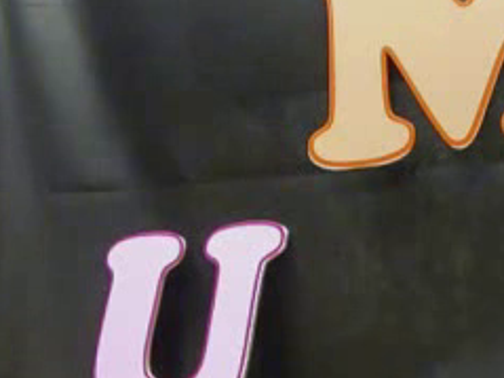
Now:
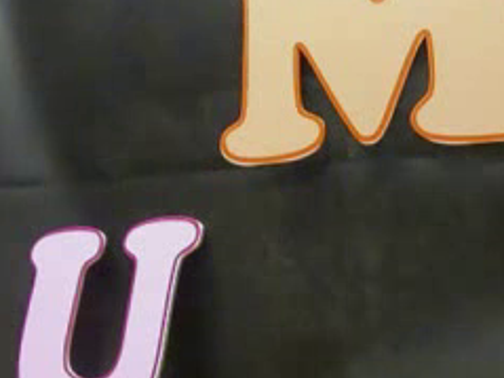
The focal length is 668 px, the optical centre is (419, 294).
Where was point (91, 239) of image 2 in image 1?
[171, 244]
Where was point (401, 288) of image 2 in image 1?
[493, 292]
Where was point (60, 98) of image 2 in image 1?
[135, 102]
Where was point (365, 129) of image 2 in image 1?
[456, 134]
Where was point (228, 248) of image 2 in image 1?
[314, 252]
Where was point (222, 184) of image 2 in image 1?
[308, 188]
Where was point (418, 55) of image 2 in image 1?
out of view
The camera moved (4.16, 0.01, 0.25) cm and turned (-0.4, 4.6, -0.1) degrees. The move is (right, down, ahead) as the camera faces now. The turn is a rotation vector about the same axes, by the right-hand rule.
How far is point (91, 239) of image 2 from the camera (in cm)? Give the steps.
Match in image 1: (171, 244)
Lens distortion: too large to triangulate
Depth by eye ≈ 84.8 cm
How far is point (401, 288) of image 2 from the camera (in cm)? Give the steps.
Match in image 1: (493, 292)
Lens distortion: small
Corrected for the turn = (493, 292) rotated by (0.4, -4.6, 0.1) degrees = (439, 287)
Parallax in x = 439 − 401 = 38 px
Pixels from centre = 439 − 419 = 20 px
Depth = (focal length × move right − pixels from centre × move ahead) / parallax = (668 × 4.16 − 20 × 0.25) / 38 = (2778.88 − 5) / 38 = 2773.88 / 38 = 73.0 cm
